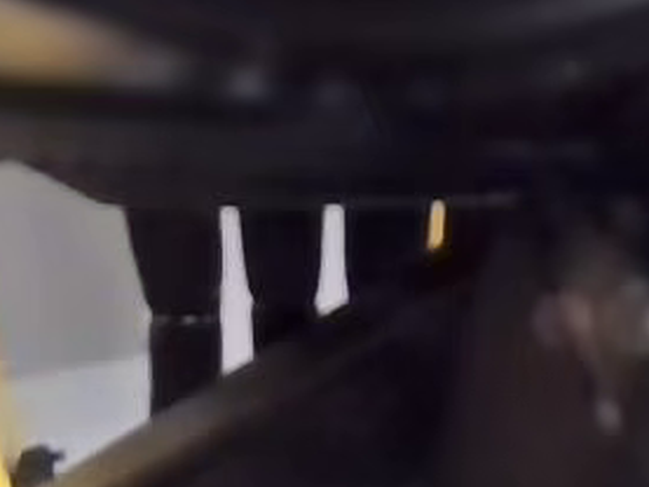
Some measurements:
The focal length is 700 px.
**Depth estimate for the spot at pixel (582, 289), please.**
Around 53 mm.

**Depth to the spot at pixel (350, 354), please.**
Around 78 mm.

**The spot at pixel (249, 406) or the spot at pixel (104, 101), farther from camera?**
The spot at pixel (249, 406).

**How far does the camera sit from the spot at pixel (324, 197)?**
Around 68 mm.

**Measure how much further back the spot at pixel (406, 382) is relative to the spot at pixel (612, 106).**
Around 22 mm.

